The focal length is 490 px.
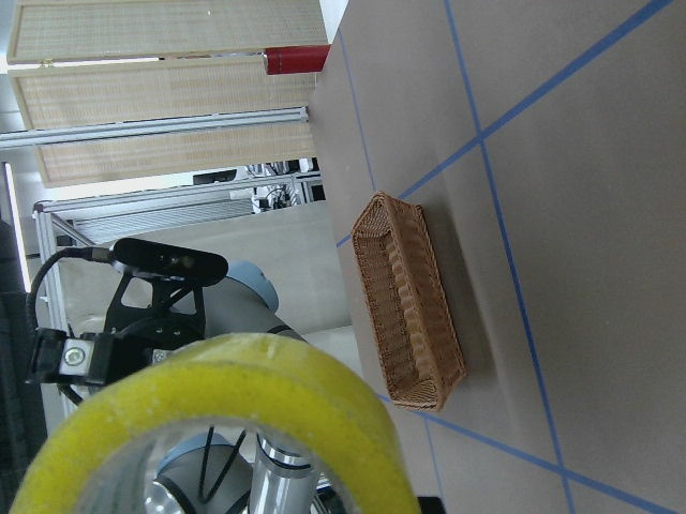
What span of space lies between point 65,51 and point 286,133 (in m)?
0.746

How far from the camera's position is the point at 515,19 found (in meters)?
0.493

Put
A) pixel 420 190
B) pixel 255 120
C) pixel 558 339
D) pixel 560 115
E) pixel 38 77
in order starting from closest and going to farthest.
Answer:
pixel 560 115
pixel 558 339
pixel 420 190
pixel 255 120
pixel 38 77

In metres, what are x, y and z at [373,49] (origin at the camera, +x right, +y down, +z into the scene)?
(0.052, -0.353, 0.848)

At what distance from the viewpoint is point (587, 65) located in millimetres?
418

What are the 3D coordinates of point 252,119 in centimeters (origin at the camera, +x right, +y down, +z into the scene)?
(-24.0, -35.9, 130.5)

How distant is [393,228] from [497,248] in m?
0.177

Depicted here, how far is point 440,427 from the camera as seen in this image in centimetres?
86.2

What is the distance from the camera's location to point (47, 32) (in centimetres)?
161.1

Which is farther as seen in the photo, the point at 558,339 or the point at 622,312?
the point at 558,339

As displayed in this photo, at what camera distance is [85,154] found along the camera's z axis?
65.72 inches

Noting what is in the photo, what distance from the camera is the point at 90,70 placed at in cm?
158.2

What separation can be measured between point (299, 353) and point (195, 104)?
174.7cm

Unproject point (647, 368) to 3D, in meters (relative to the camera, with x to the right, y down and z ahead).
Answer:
(0.255, 0.095, 0.413)

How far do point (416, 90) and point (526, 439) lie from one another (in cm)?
49.6

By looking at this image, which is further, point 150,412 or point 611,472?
point 611,472

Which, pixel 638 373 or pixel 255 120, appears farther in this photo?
pixel 255 120

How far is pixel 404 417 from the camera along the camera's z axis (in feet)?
3.373

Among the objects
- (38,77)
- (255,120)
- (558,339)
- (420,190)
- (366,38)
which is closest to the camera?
(558,339)

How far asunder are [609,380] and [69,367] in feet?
1.457

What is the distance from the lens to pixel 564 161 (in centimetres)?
46.3

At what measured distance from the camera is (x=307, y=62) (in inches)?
46.19

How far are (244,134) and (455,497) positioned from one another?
1373 mm
